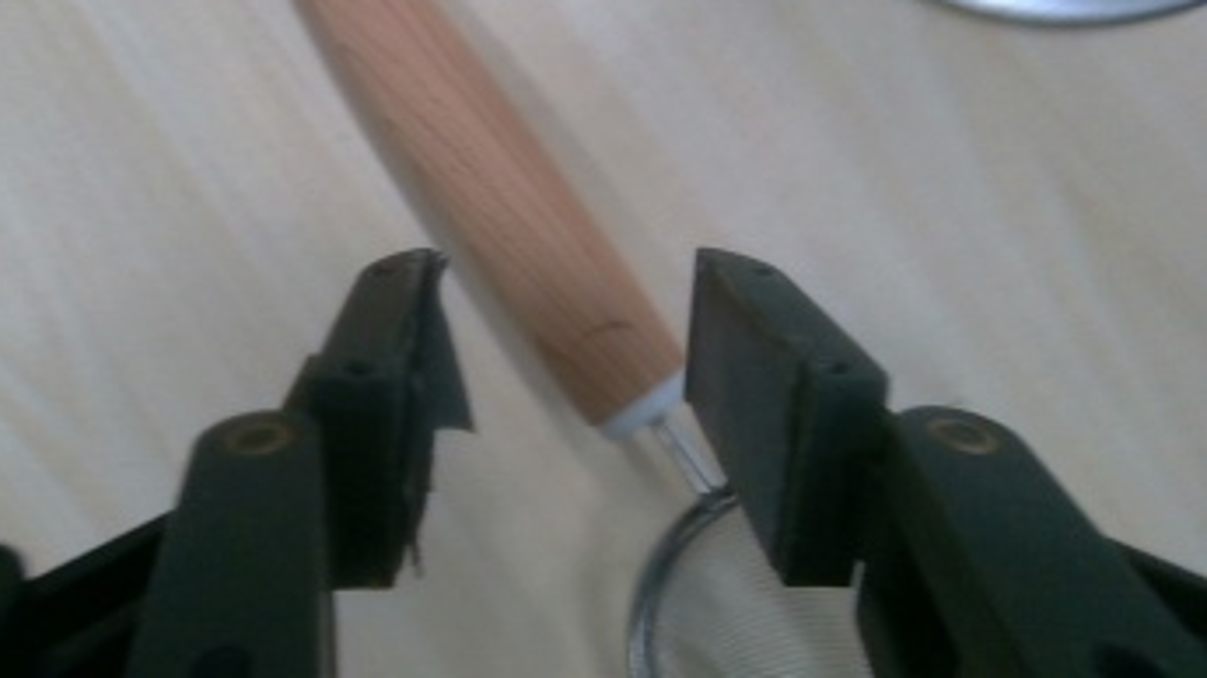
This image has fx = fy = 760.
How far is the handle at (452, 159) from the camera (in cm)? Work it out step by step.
Physical size ≈ 2.5 cm
Edge pixels: (416, 187), (517, 111)
Size in pixels = √((517 - 416)² + (187 - 111)²) = 126 px
Distance from the camera = focal length × physical size / size in pixels = 760 × 2.5 / 126 = 15.1 cm
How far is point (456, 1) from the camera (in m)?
0.160
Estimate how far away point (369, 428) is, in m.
0.072
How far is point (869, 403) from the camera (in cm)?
7.1
